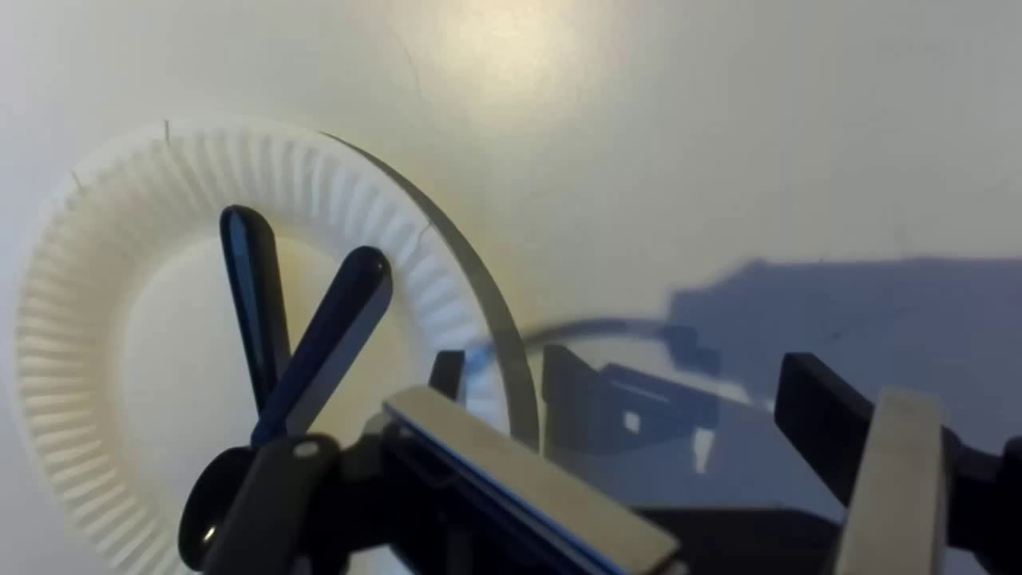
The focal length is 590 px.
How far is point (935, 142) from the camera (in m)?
0.17
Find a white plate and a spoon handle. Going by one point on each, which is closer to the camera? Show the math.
White plate: at (132, 390), depth ≈ 25.8 cm
Spoon handle: at (246, 232), depth ≈ 22.1 cm
Depths: 22.1 < 25.8
Closer: spoon handle
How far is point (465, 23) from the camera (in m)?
0.19
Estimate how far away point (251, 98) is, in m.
0.22
